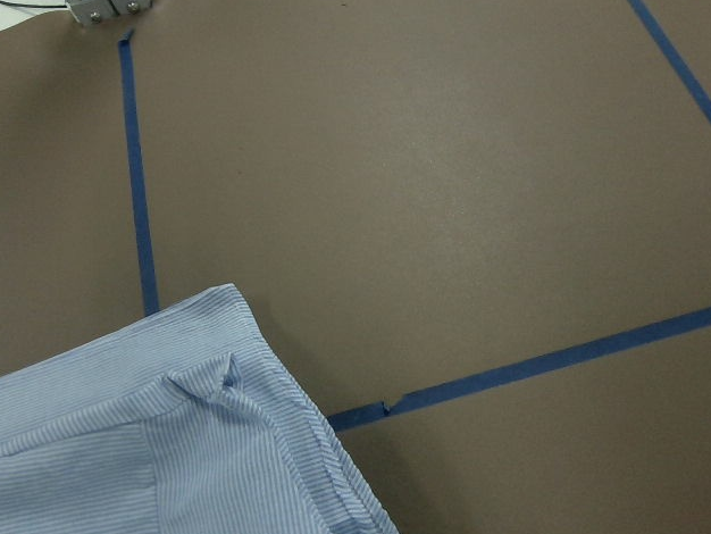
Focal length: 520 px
Distance from camera: which is greater, pixel (x=670, y=248) or pixel (x=349, y=116)?
pixel (x=349, y=116)
Distance from camera: which is greater, pixel (x=35, y=90) or pixel (x=321, y=482)?
pixel (x=35, y=90)
Judging from the image, how far is pixel (x=482, y=449) from pixel (x=35, y=90)?
43.5cm
distance from camera to pixel (x=346, y=482)?
27.6cm
Please report the distance between the lens and pixel (x=482, y=449).
28.6cm
What is the distance between the camera and pixel (x=676, y=435)?
27.9cm
